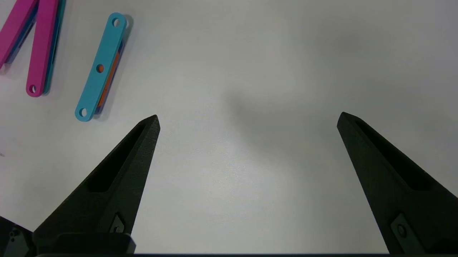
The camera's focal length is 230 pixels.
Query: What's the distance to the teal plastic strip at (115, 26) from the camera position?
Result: ~23.6 cm
